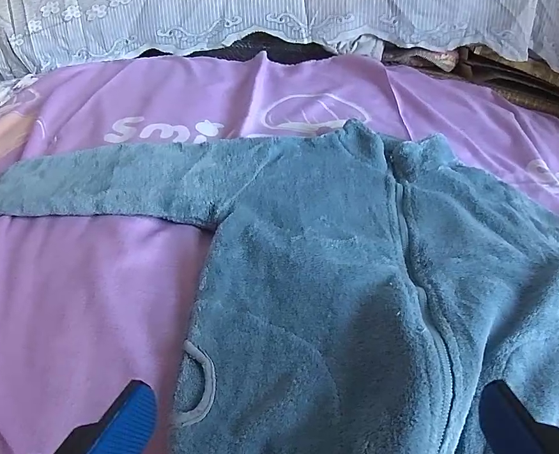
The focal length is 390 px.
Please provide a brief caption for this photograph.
Fuzzy zip-up jacket laid flat
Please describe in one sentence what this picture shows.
A plush blue-grey jacket with a front zip lies spread out on a purple sheet, with white patterned fabric behind it and two blue gripper tips visible at the lower edges.
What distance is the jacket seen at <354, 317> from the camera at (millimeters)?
Looks like 267 mm.
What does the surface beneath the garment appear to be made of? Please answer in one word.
Fabric
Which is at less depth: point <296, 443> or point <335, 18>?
point <296, 443>
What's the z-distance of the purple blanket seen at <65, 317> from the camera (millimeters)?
It's roughly 258 mm from the lens.
